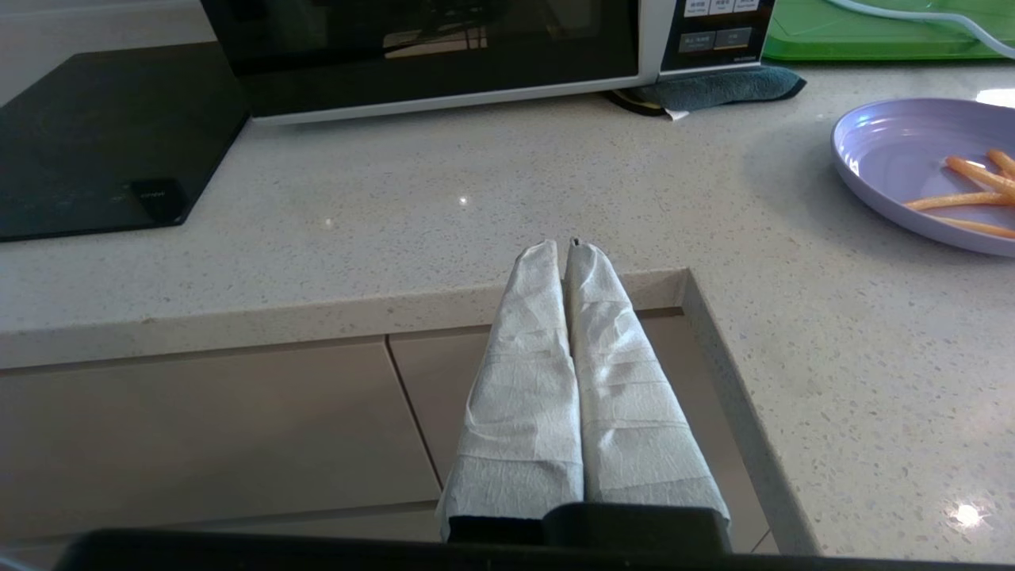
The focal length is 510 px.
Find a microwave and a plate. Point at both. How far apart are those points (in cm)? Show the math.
Microwave: at (427, 55), depth: about 44.5 cm
Plate: at (928, 170), depth: about 38.7 cm
Offset across the image: about 40.8 cm
Depth offset = 44.5 - 38.7 = 5.8 cm
Straight-line distance = sqrt(offset across the image^2 + depth offset^2) = sqrt(40.8^2 + 5.8^2) = 41.2 cm
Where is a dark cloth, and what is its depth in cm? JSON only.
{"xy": [713, 86], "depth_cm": 47.9}
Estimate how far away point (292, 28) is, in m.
0.421
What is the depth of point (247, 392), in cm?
38.4
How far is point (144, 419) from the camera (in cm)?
39.5
